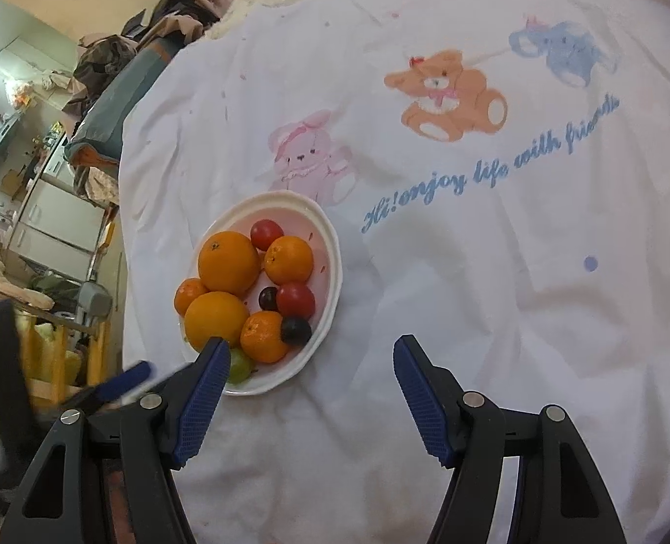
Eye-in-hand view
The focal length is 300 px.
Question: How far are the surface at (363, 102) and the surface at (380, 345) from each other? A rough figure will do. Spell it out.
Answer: twenty-five centimetres

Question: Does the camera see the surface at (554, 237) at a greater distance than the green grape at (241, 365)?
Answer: nope

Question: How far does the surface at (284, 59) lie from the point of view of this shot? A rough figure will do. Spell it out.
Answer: forty centimetres

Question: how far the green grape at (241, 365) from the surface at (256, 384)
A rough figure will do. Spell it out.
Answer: two centimetres

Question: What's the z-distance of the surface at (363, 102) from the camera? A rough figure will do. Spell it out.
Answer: twenty-nine centimetres

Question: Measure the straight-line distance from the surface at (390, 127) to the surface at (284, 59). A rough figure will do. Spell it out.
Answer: twenty-eight centimetres

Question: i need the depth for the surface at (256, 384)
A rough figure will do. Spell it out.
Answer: twenty-three centimetres

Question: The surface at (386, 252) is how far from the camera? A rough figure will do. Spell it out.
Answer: twenty-three centimetres

